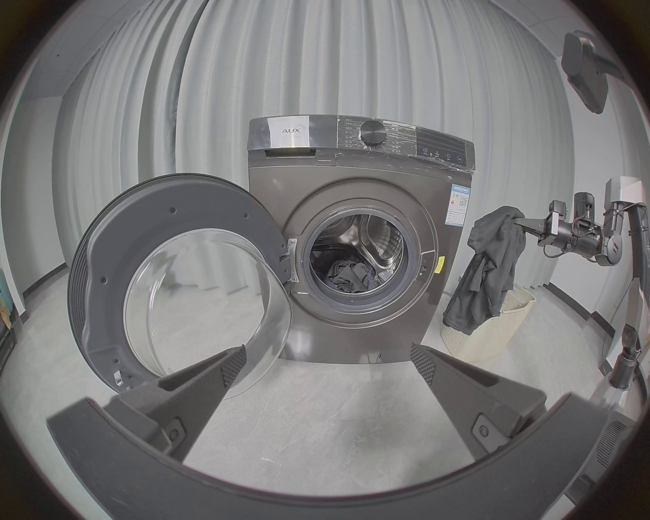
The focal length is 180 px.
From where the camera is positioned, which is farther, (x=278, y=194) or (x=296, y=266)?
(x=296, y=266)

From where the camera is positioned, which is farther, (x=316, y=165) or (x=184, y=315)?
(x=184, y=315)

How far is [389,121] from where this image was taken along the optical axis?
1.075 feet

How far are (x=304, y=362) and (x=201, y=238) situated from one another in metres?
0.640

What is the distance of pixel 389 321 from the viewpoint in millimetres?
551

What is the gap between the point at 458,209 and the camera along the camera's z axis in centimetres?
39.5

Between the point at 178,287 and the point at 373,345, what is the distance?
1.364 m

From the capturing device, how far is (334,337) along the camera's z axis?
585mm

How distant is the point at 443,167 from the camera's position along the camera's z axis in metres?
0.351

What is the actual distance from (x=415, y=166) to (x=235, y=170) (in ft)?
2.883

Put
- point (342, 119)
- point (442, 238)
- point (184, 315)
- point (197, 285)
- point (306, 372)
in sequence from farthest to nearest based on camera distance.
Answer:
point (197, 285)
point (184, 315)
point (306, 372)
point (442, 238)
point (342, 119)

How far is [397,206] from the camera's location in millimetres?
414

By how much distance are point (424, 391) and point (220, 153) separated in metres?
1.485

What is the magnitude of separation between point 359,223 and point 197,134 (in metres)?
1.006

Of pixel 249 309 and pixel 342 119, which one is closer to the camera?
pixel 342 119

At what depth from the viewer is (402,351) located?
619 mm

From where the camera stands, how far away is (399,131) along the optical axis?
33.2 centimetres

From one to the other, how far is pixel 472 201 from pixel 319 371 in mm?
1272

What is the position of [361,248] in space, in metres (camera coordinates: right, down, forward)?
(0.160, -0.047, 0.766)

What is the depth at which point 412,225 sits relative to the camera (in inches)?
16.96

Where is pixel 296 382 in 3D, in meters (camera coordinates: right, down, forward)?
(-0.107, 0.472, 0.582)

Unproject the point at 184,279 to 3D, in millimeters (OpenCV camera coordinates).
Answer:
(-999, 147, 1046)

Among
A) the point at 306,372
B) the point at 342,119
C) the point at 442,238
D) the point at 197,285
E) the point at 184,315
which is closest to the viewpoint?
the point at 342,119
